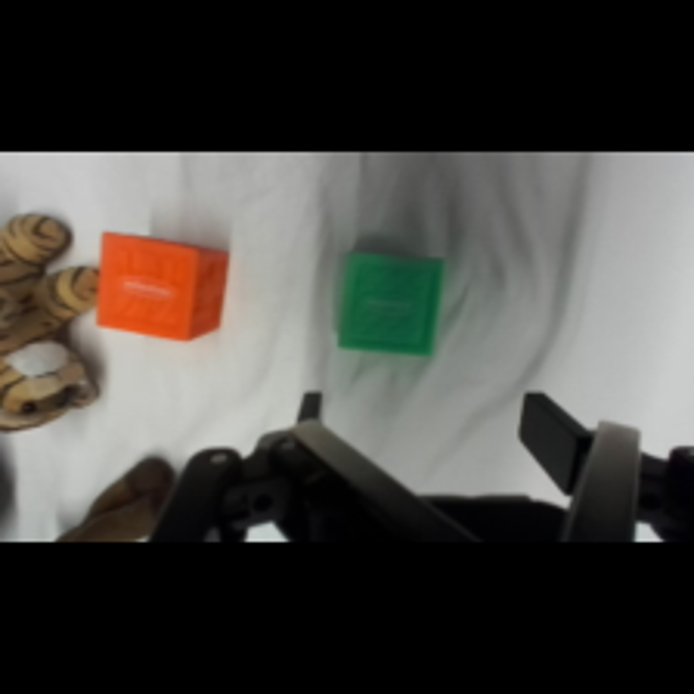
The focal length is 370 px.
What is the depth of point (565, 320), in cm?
25.5
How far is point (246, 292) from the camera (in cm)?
25.9
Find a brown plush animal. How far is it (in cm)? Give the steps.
Pixel: (41, 379)
Opposite edges: (49, 221), (49, 419)
Size in pixels = 419 - 221 = 198 px
Real size ~ 12.8 cm
Depth = focal length * real size / size in pixels = 370 * 12.8 / 198 = 23.9 cm
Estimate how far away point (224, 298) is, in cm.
26.0
